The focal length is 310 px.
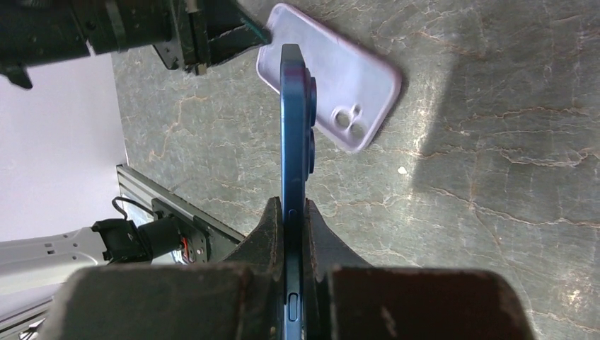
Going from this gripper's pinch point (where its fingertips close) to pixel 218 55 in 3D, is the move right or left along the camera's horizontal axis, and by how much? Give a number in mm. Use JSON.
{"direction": "left", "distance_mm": 69}

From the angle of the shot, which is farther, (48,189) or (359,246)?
(48,189)

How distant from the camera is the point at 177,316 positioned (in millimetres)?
31

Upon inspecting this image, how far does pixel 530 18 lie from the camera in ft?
0.578

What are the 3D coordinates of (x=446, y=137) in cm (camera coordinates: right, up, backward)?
(10.8, 2.4, -22.1)

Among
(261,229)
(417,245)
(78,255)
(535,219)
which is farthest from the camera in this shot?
(78,255)

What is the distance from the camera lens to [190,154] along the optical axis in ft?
1.585

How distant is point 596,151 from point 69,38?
32.2cm

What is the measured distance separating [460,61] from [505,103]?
40 millimetres

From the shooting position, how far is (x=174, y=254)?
580 millimetres

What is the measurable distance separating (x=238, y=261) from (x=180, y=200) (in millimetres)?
510

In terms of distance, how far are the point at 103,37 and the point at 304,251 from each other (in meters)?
0.210

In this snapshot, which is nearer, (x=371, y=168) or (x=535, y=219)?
(x=535, y=219)

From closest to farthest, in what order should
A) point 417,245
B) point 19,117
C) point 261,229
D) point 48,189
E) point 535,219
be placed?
1. point 261,229
2. point 535,219
3. point 417,245
4. point 19,117
5. point 48,189

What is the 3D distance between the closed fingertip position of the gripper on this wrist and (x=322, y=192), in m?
0.166

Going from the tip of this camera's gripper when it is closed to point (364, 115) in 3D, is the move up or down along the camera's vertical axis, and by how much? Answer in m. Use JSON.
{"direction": "up", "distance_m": 0.065}

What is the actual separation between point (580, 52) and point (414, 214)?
5.67 inches

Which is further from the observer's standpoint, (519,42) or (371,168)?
(371,168)

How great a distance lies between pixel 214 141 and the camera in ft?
1.410

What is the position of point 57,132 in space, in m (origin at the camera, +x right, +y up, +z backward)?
(-0.510, 0.080, -0.639)

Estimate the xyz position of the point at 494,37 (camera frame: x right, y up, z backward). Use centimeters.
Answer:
(12.3, 8.3, -18.9)

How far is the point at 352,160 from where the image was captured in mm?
281

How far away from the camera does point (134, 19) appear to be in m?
0.207

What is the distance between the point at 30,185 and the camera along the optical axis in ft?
2.069

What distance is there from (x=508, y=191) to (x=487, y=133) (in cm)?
4.1

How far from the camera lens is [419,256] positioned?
0.842 feet

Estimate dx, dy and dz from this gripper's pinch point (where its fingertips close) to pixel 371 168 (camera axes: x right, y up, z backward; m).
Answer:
(0.066, 0.020, -0.120)
